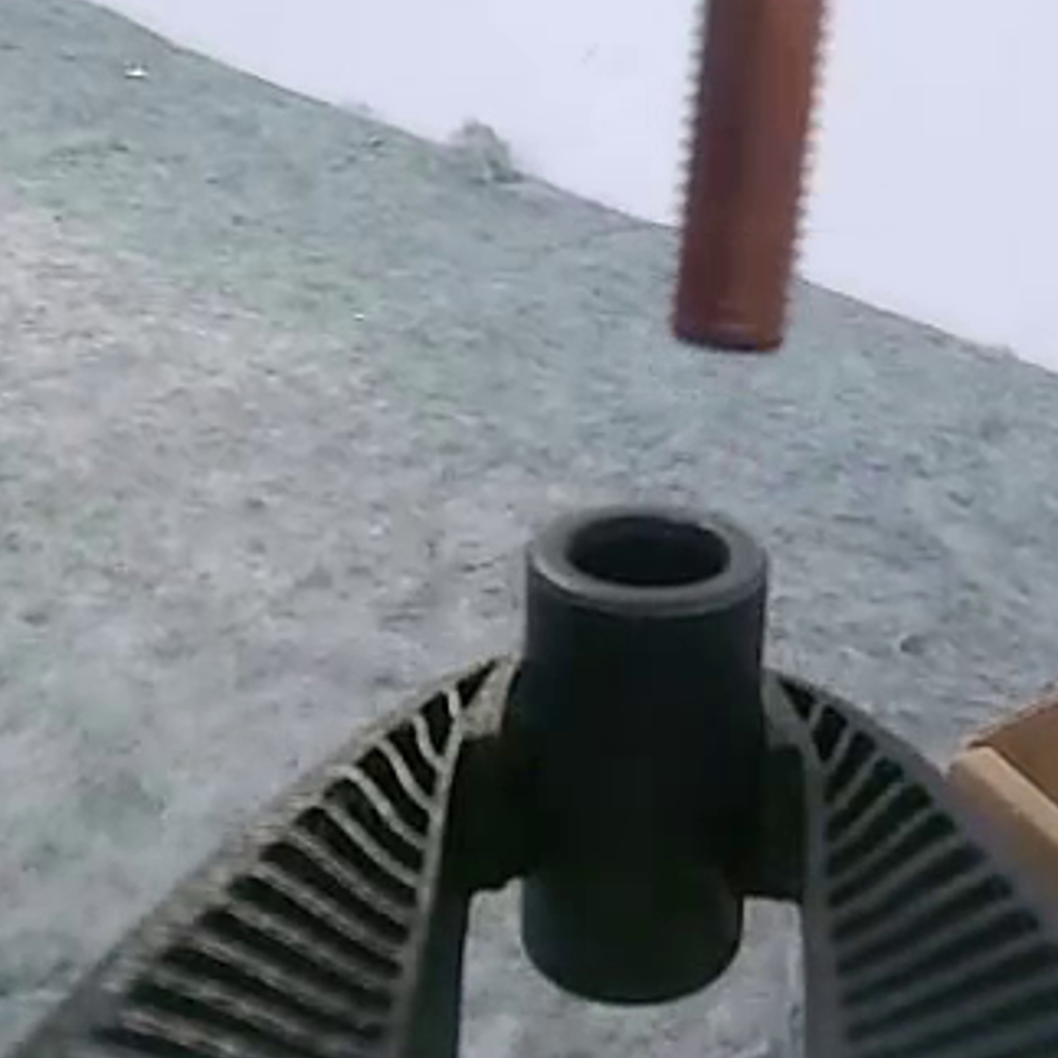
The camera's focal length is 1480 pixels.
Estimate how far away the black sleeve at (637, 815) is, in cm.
11.9
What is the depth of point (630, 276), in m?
0.405
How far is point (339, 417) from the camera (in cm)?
31.5
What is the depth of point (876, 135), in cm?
39.6
